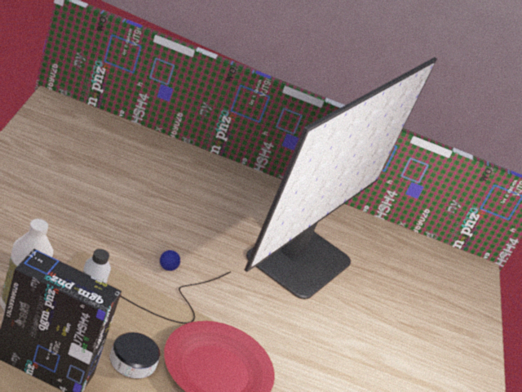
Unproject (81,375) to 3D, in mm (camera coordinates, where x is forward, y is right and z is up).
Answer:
(1577, -295, -294)

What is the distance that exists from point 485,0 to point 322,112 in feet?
7.540

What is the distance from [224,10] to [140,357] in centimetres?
315.7

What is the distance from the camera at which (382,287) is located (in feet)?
6.988

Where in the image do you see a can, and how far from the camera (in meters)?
(134, 354), 1.679 meters

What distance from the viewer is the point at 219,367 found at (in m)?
1.766

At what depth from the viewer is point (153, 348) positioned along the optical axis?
170.6 cm

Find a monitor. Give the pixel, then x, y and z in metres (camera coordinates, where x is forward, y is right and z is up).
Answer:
(329, 181), at (1.936, 0.139, 0.029)

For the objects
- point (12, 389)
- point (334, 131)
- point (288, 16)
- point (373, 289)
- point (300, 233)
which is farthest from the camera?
point (288, 16)

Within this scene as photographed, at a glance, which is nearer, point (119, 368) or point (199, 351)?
point (119, 368)

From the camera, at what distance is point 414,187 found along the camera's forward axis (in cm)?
228.4

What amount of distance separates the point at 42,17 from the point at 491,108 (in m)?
2.129

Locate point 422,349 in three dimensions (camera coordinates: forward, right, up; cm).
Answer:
(200.6, 33.6, -31.9)

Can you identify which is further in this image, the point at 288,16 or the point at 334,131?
the point at 288,16

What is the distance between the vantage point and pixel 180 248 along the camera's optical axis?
2.007 m

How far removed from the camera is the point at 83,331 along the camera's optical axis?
152.6 centimetres

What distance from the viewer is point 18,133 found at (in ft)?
7.017

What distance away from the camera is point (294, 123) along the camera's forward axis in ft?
7.382

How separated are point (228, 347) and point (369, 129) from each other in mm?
523
